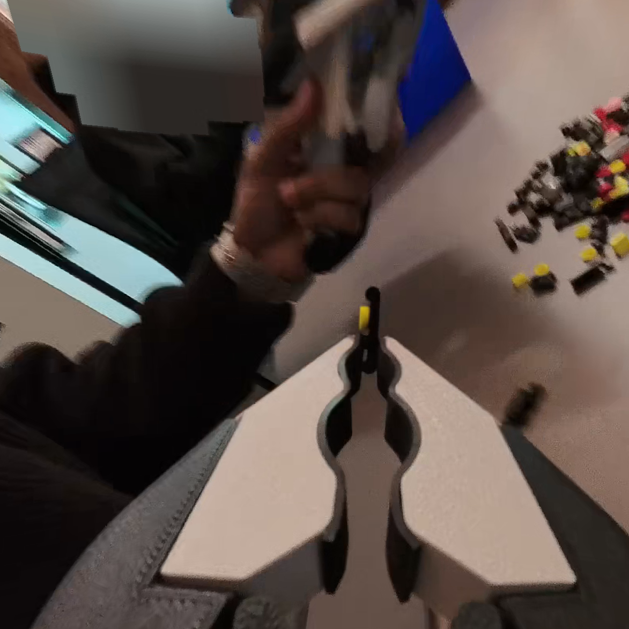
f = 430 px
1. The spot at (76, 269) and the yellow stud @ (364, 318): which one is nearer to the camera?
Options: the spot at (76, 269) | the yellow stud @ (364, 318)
the yellow stud @ (364, 318)
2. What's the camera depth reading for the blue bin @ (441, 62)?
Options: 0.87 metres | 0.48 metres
0.48 metres
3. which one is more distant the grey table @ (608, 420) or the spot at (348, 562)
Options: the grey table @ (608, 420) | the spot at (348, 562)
the spot at (348, 562)
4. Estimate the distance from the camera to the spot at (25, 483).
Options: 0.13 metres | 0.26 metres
0.26 metres
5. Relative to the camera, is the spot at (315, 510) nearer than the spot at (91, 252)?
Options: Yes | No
Yes
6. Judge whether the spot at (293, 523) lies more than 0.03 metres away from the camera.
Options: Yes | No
Yes
